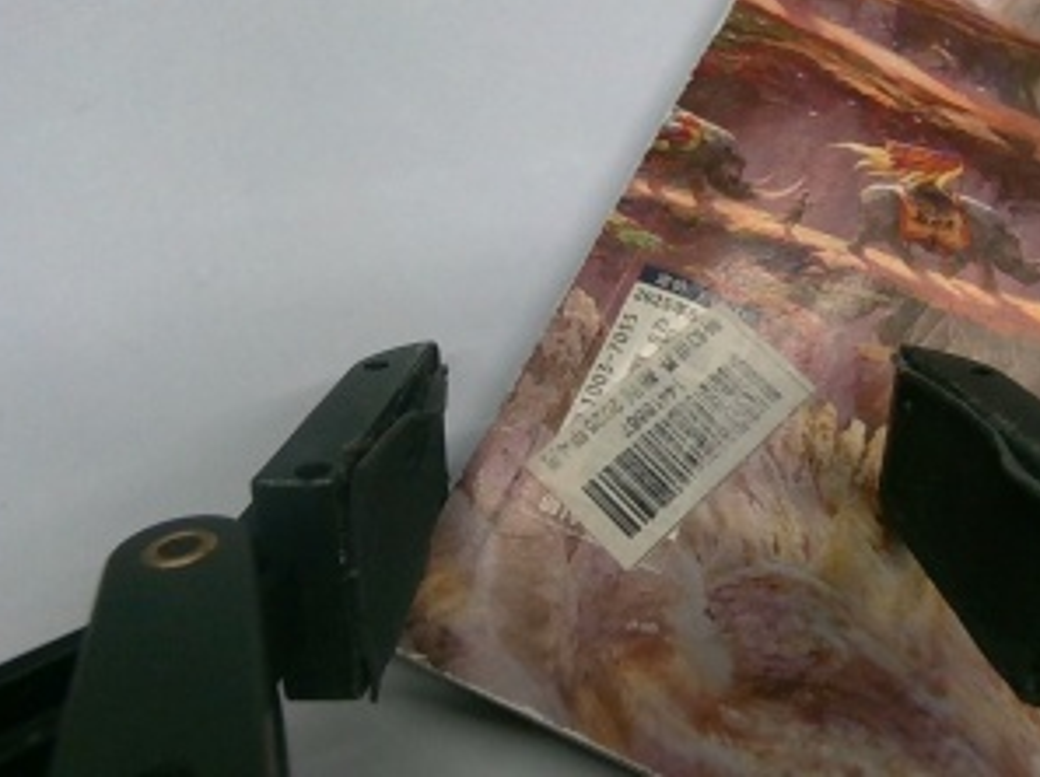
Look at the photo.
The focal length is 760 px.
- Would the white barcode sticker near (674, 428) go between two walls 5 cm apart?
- Yes
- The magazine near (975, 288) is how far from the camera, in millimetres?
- Maybe 125 mm.
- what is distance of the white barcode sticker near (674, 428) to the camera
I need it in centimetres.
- The camera is 10.9 cm from the white barcode sticker near (674, 428).
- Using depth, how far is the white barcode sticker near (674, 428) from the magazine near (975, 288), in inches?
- Best guess: 2.3 in.
